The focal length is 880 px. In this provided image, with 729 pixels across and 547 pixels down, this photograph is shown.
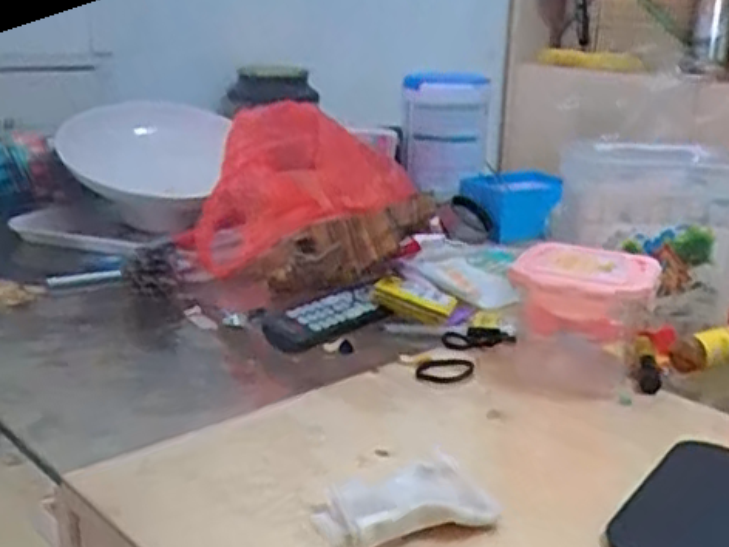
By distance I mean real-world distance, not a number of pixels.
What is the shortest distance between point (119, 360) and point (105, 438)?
14.9cm

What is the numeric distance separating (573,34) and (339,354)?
132.7 centimetres

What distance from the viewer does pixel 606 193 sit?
2.707 ft

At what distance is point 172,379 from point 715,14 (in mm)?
1378

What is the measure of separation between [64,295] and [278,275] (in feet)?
0.813

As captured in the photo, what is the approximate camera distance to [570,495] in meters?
0.576

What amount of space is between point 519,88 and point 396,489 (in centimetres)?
155.6

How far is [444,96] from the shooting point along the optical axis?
1.223 m

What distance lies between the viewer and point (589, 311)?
665 mm

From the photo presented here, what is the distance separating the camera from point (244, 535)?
1.681 ft

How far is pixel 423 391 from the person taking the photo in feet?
2.366

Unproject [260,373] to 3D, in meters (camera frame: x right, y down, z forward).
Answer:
(-0.087, 0.084, 0.745)

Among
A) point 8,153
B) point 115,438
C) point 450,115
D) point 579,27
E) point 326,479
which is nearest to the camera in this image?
point 326,479

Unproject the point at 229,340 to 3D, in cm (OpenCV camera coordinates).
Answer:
(-12.4, 6.2, 81.9)

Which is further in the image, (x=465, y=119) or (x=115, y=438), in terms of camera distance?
(x=465, y=119)

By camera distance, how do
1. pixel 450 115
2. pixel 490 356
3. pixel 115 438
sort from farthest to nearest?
1. pixel 450 115
2. pixel 490 356
3. pixel 115 438

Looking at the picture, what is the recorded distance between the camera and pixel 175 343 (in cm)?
82.5

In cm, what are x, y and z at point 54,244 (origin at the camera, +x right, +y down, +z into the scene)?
(-38.7, -3.6, 111.9)

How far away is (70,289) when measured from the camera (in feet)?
3.070

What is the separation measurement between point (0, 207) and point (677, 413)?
0.873 meters

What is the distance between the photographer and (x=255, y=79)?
1.298m

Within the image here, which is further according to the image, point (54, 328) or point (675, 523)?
point (54, 328)

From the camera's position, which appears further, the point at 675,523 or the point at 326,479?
the point at 326,479
